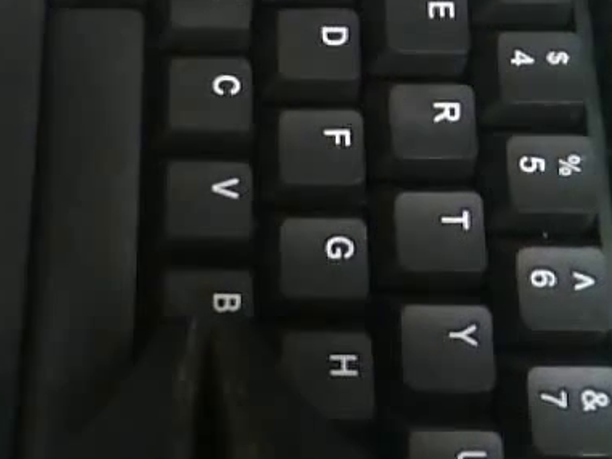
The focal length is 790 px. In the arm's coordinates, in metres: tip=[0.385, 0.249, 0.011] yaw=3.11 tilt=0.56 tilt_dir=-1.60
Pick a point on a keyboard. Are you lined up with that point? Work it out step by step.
Keyboard: at (355, 97)
Where the gripper would land: (206, 413)
Offset right in the picture ~ 0.025 m
Offset up in the picture ~ 0.054 m
Picture right, in the arm's axes = (cos(yaw), sin(yaw)) = (cos(3.11), sin(3.11)) = (-1.000, 0.032)
Picture up, in the arm's axes = (-sin(yaw), cos(yaw)) = (-0.032, -1.000)
Move = offset right * picture right + offset up * picture up = 0.025 * (-1.000, 0.032) + 0.054 * (-0.032, -1.000) = (-0.027, -0.053) m
Target = tip + move = (0.385, 0.249) + (-0.027, -0.053) = (0.358, 0.196) m
Length of the move = sqrt((-0.027)**2 + (-0.053)**2) = 0.059 m
Lined up (within 0.02 m)? 0.059 >= 0.02, so no
